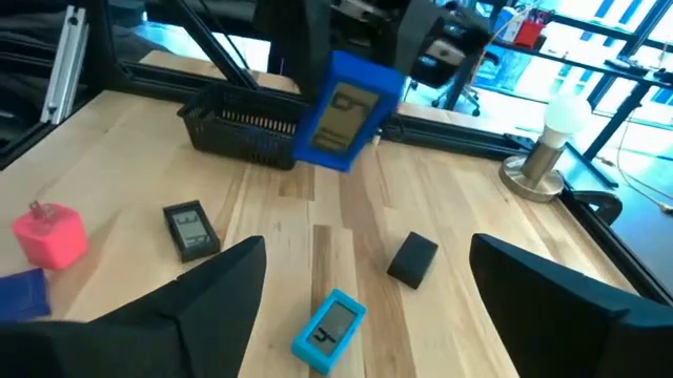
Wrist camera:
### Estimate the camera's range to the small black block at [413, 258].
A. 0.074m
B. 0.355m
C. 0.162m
B.

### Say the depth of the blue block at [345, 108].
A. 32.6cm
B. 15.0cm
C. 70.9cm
B.

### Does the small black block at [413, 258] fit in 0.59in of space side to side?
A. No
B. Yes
A.

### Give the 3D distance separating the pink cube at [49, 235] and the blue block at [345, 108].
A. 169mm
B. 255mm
B.

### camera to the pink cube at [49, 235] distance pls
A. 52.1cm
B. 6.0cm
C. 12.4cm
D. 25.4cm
D.

